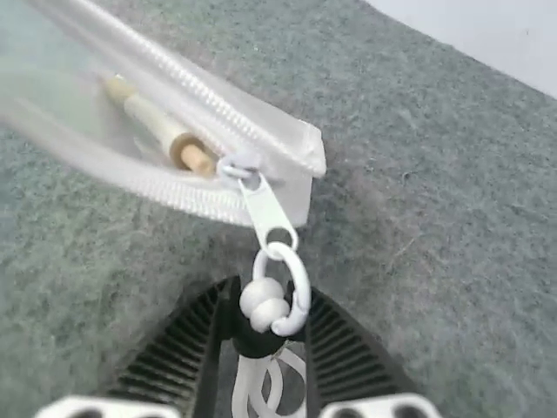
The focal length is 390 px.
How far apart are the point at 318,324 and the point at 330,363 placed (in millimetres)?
16

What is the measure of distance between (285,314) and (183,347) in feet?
0.107

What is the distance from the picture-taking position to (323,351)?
9.6 cm

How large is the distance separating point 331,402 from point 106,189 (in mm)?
217

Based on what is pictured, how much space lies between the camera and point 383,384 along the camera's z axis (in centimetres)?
8.4

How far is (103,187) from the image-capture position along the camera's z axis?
9.93 inches

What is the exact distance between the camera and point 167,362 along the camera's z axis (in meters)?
0.090

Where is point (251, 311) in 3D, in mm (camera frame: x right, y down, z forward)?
(-10, 30, 117)

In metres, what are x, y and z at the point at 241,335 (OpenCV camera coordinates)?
(-0.013, 0.038, 0.119)

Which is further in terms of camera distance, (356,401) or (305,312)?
(305,312)

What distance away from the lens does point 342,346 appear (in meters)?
0.097

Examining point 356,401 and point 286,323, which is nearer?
point 356,401

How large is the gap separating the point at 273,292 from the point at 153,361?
0.041m

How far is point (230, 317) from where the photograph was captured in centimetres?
11.7

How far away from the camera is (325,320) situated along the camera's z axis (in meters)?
0.107

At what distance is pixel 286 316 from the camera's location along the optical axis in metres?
0.116

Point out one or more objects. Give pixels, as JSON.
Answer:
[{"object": "zip slider", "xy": [237, 168]}]
